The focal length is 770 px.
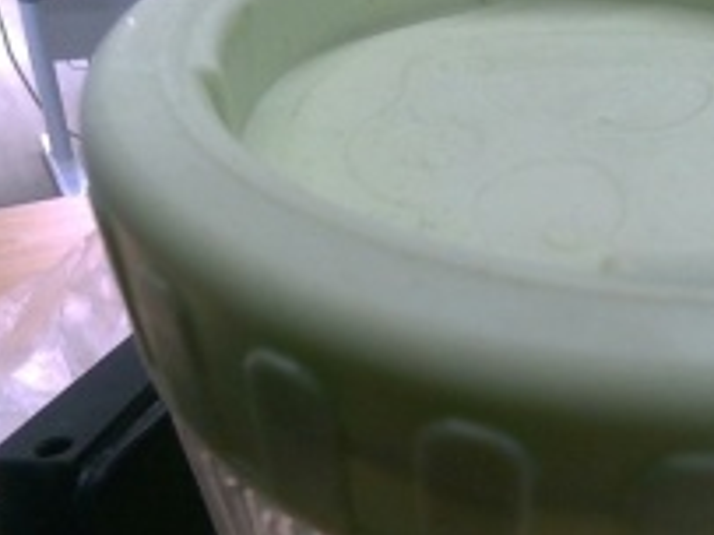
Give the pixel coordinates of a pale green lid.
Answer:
(652,219)

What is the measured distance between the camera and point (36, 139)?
2074 millimetres

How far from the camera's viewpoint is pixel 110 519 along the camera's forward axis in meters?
0.071

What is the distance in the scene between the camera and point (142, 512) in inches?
2.96

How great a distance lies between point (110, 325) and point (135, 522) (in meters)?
0.279

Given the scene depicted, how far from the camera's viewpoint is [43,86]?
1.817m

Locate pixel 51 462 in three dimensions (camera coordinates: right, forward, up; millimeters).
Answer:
(-25, 69, -16)

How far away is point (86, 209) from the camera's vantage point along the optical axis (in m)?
0.487

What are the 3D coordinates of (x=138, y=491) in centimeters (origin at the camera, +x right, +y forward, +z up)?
(-2.0, 7.4, -2.1)

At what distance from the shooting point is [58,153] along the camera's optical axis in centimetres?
183.8

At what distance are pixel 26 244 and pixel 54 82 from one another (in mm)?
1503

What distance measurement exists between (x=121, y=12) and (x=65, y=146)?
323 millimetres

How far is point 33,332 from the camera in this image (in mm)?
314

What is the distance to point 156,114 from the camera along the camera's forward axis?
5.8 cm
